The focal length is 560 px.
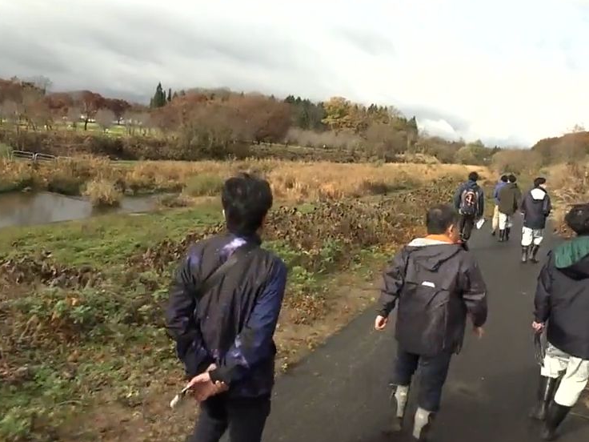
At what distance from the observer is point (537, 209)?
1015 centimetres

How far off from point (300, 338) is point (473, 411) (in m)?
2.09

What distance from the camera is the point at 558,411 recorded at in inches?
154

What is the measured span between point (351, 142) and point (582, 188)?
59592mm

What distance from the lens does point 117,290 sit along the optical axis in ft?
21.6

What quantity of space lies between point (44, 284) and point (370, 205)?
10.8 m

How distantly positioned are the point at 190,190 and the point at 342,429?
21.2m

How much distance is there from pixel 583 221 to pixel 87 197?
76.2ft

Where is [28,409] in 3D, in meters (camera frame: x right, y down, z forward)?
(-1.85, 1.31, 3.94)

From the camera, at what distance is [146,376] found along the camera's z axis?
15.6 feet

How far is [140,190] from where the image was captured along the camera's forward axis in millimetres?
27057

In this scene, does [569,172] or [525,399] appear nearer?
[525,399]

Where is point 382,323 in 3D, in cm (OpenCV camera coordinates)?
(60, 70, 380)

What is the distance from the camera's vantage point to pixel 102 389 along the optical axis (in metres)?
4.47

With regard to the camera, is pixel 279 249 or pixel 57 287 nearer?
pixel 57 287

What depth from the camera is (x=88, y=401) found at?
13.9 feet

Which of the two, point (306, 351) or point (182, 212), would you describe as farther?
point (182, 212)

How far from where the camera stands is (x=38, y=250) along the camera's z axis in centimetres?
1134

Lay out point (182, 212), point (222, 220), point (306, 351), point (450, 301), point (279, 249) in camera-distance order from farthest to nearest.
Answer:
point (182, 212) > point (222, 220) > point (279, 249) > point (306, 351) > point (450, 301)

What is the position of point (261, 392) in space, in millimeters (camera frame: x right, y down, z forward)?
(-151, 783, 2552)

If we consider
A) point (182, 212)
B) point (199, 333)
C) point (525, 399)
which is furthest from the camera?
point (182, 212)

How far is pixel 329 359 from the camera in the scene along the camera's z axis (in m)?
5.36

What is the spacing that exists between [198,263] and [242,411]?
0.71 m
